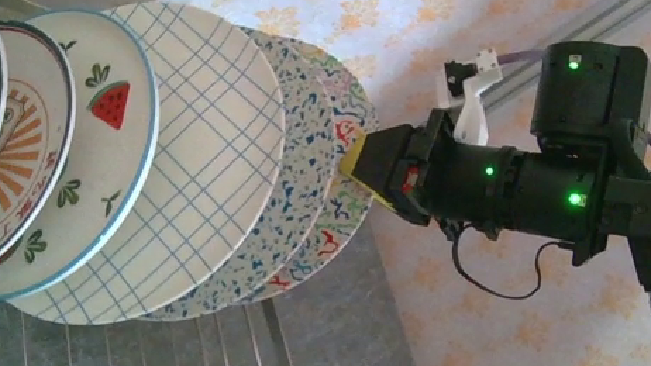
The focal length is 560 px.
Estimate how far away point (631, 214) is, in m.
0.321
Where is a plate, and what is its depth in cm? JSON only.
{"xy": [96, 192], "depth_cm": 34.5}
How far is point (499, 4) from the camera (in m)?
0.679
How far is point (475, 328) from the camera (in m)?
0.811
